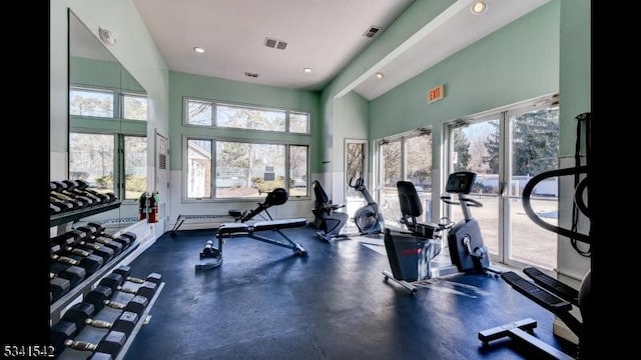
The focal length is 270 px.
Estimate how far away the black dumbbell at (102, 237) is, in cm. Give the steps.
Endpoints: (75, 228), (130, 244)
Real size ≈ 38.4 cm
Size in pixels = √((130 − 75)² + (244 − 228)²) = 57 px
Distance from the camera = focal length × real size ÷ size in pixels = 270 × 38.4 ÷ 57 = 181.9 cm
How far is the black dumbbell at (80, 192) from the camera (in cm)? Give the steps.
Endpoints: (59, 182), (105, 202)
Real size ≈ 32.2 cm
Size in pixels = √((105 − 59)² + (202 − 182)²) = 50 px
Distance from the camera = focal length × real size ÷ size in pixels = 270 × 32.2 ÷ 50 = 173.9 cm
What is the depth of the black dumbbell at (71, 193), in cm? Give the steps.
Endpoints: (50, 194), (92, 201)
Real size ≈ 26.1 cm
Size in pixels = √((92 − 50)² + (201 − 194)²) = 43 px
Distance from the camera = focal length × real size ÷ size in pixels = 270 × 26.1 ÷ 43 = 163.9 cm
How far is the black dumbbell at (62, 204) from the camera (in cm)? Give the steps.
Endpoints: (50, 203), (78, 207)
Real size ≈ 14.7 cm
Size in pixels = √((78 − 50)² + (207 − 203)²) = 28 px
Distance from the camera = focal length × real size ÷ size in pixels = 270 × 14.7 ÷ 28 = 141.8 cm
